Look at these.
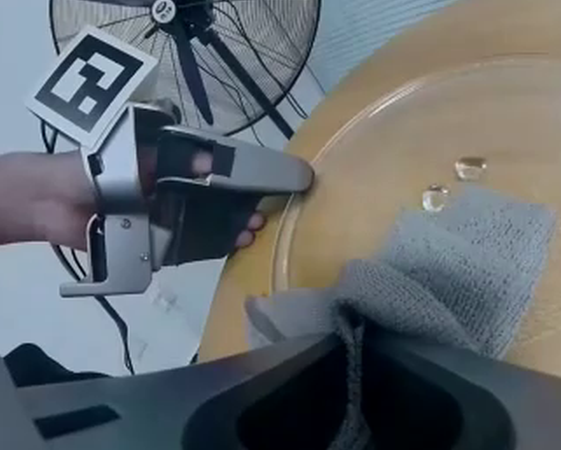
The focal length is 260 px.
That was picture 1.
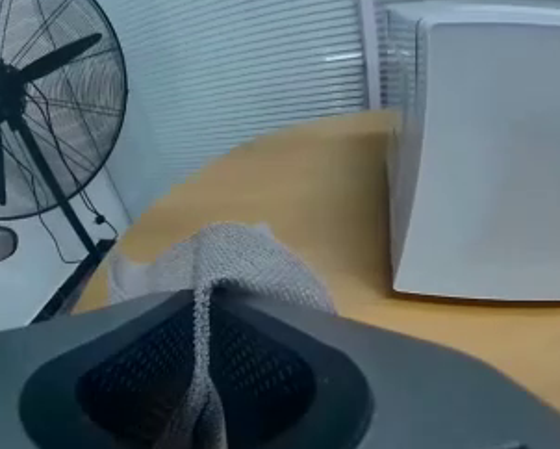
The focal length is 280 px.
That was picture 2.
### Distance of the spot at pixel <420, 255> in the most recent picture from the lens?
253mm

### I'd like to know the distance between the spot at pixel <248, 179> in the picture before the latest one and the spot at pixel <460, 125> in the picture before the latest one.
145mm

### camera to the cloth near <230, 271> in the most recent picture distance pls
106mm

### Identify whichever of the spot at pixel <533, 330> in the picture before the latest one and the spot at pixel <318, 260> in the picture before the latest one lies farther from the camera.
The spot at pixel <318, 260> in the picture before the latest one

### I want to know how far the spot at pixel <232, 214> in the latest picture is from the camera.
448mm

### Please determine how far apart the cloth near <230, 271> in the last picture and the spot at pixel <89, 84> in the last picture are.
805mm

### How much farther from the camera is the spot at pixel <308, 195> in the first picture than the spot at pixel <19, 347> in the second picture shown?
157mm

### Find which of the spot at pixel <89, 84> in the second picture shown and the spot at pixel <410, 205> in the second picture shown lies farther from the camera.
The spot at pixel <89, 84> in the second picture shown

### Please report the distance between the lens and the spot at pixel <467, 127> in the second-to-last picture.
135mm

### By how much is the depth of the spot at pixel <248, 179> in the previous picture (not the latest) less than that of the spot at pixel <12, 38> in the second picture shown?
225mm

